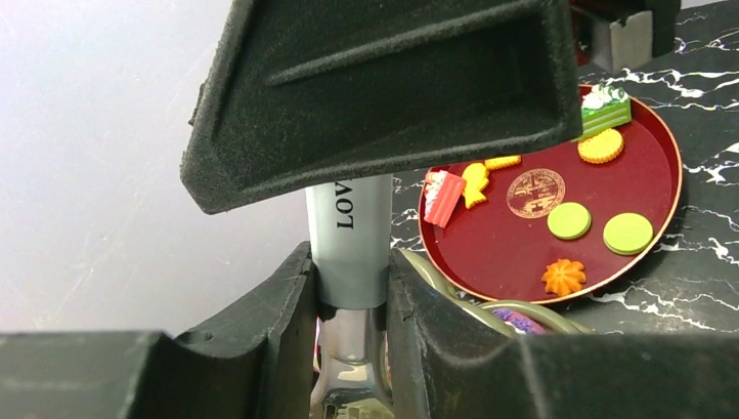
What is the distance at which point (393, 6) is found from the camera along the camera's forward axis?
0.246 ft

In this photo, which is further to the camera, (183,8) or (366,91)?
(183,8)

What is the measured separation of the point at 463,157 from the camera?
0.082 meters

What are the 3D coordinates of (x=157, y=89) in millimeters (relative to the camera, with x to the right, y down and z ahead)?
(-273, -154, 556)

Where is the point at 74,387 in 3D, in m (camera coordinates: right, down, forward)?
(-0.021, 0.013, 0.031)

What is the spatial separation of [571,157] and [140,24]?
0.558 metres

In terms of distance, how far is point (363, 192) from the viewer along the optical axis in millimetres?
108

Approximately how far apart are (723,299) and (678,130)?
194 mm

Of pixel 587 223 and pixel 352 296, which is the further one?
pixel 587 223

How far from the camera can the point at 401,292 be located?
0.102 meters

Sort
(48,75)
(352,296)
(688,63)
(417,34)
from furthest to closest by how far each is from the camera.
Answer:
(688,63) > (48,75) > (352,296) > (417,34)

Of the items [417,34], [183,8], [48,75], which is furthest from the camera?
[183,8]

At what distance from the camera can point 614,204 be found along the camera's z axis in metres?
0.485

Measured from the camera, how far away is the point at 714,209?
1.417ft

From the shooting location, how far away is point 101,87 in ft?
1.681

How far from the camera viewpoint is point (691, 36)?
537 millimetres

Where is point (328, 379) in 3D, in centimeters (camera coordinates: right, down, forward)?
(-1.2, 4.9, 12.8)

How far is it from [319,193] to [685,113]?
54.1 cm

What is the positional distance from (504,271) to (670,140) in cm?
22.2

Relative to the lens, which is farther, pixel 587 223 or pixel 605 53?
pixel 587 223

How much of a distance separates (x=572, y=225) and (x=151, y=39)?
55.5cm

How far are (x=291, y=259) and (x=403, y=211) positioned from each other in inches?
21.34

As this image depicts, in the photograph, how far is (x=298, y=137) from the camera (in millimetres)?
87
